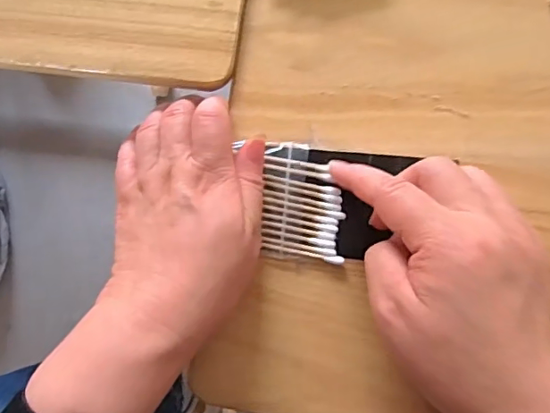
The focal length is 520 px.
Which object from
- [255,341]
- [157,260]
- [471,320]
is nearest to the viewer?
[471,320]

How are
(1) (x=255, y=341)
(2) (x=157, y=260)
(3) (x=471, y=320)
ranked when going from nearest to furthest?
1. (3) (x=471, y=320)
2. (2) (x=157, y=260)
3. (1) (x=255, y=341)

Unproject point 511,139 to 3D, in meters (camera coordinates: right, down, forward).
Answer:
(0.129, -0.038, 0.313)

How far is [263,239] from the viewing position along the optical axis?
0.978 ft

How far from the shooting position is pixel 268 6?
30.8 cm

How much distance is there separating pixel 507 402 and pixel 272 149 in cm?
16.3

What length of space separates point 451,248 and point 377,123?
100mm

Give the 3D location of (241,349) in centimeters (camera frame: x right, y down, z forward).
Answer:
(-2.0, 8.1, 30.2)

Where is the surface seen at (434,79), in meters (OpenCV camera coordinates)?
(0.089, -0.073, 0.311)

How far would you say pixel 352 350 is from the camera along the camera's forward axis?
30.6cm

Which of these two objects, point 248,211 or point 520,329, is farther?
point 248,211

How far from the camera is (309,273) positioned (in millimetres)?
305

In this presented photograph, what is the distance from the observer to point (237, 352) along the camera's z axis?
0.301 meters

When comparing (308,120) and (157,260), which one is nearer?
(157,260)

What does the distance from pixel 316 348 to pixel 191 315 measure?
90 mm

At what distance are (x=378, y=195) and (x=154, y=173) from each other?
0.118m

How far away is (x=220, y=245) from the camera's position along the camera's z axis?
0.259 metres

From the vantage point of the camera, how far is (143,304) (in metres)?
0.247

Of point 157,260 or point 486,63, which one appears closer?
point 157,260

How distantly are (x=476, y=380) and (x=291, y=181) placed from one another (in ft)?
0.432

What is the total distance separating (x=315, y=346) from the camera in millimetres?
307

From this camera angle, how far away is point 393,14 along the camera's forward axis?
12.19 inches
